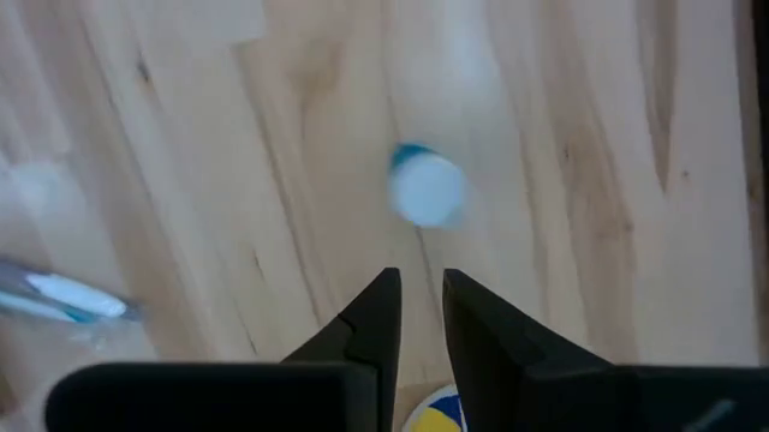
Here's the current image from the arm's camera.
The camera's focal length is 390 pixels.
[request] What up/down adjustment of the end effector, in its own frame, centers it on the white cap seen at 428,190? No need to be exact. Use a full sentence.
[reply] The up/down offset of the white cap seen at 428,190 from the tool axis, in the end effector's frame, is 2 cm up.
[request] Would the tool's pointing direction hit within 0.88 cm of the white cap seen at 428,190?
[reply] no
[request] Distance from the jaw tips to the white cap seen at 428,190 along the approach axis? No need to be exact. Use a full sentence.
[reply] Measured along the approach axis, the fingertips are short of the white cap seen at 428,190 by 2 cm.
